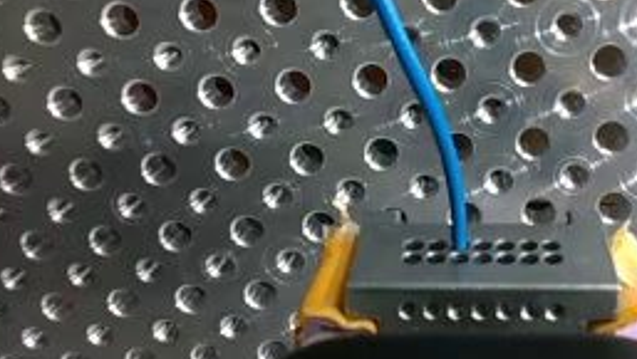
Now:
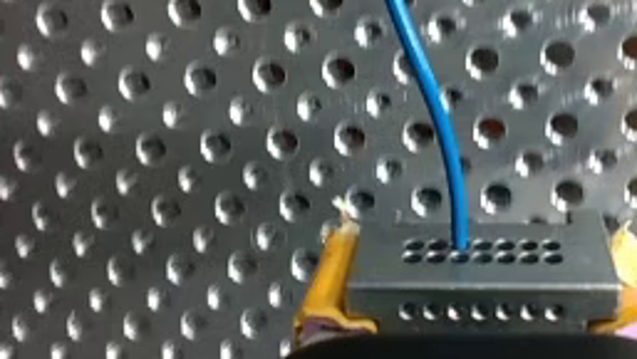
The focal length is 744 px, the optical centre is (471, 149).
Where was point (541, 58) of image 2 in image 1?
[510, 70]
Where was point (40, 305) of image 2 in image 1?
out of view
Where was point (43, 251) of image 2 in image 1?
out of view
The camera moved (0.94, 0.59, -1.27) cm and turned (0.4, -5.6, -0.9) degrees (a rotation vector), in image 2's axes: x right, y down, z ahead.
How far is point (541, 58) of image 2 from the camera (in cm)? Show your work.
In image 1: (510, 70)
Lens distortion: small
Without the rotation = (510, 70) rotated by (-0.4, 5.6, 0.9) degrees = (585, 76)
Parallax in x = 585 − 541 = 44 px
Pixels from centre = 585 − 471 = 114 px
Depth = (focal length × move right − pixels from centre × move ahead) ÷ parallax = (744 × 0.94 − 114 × (-1.27)) ÷ 44 = (699.36 − (-144.78)) ÷ 44 = 844.14 ÷ 44 = 19.2 cm
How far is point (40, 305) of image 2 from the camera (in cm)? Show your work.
In image 1: out of view, so can't triangulate
Depth ≈ 24.5 cm
